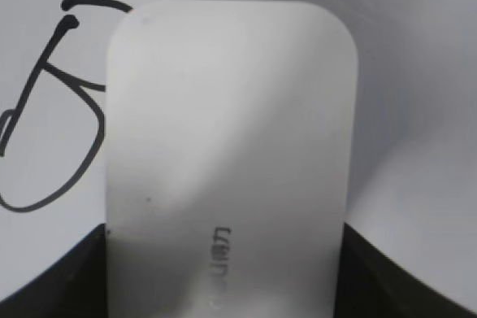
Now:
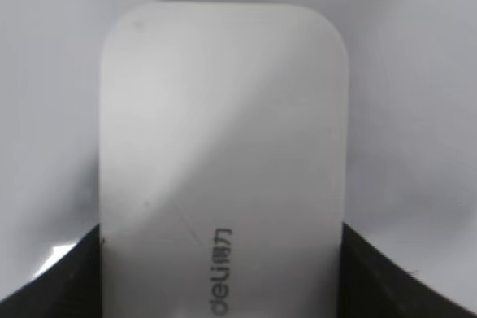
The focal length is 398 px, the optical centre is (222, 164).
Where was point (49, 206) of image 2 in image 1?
[44, 105]
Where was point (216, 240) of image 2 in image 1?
moved
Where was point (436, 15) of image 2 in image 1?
out of view
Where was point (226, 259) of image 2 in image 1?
moved
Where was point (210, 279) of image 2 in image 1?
moved
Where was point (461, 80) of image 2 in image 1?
out of view
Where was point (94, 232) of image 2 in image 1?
on the gripper
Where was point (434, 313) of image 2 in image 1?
on the gripper
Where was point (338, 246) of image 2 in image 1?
on the gripper
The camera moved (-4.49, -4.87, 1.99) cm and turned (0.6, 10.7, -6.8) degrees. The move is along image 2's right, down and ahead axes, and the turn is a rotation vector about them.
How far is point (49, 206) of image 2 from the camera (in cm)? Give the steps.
Same point in image 1: (44, 105)
Lens distortion: small
With the camera's turn undone = (44, 105) rotated by (-0.6, -10.7, 6.8) degrees = (-45, 75)
Shift in y = 75 - 206 = -131 px
Pixels from centre = 75 - 164 = -89 px
Depth = (focal length * move down - pixels from centre * move ahead) / shift = (398 * (-4.87) - (-89) * 1.99) / (-131) = (-1938.26 - (-177.11)) / (-131) = -1761.15 / (-131) = 13.4 cm
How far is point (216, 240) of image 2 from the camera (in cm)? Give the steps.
Same point in image 1: it moved, so can't triangulate
Depth ~ 10.4 cm
